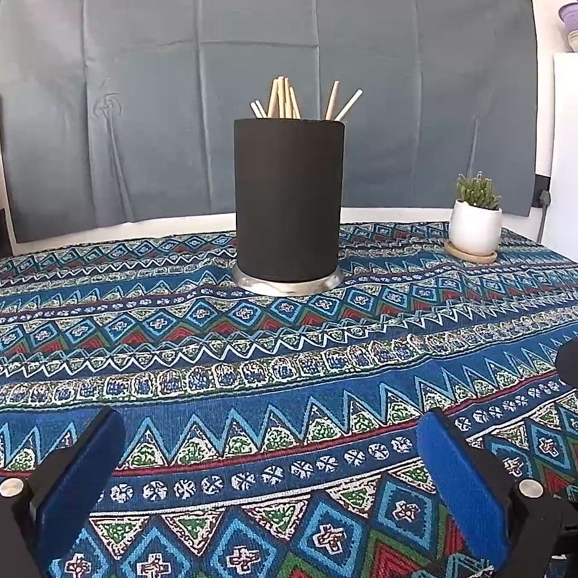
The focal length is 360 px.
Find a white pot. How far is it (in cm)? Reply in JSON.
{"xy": [475, 227], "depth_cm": 42.8}
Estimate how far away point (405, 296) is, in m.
0.34
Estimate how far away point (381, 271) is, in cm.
40.5
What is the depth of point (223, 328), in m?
0.29
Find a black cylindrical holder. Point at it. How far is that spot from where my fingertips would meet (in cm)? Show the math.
Where the fingertips would meet: pixel (268, 404), depth ≈ 13.1 cm
Black cylindrical holder: pixel (288, 163), depth ≈ 29.5 cm
Forward = object depth − fingertip depth = 29.5 − 13.1 = 16.4 cm
Right of the fingertips ≈ 1.7 cm
Down from the fingertips ≈ -16.1 cm
Straight-line distance = √(forward² + right² + down²) = √(16.4² + 1.7² + (-16.1)²) = 23.0 cm
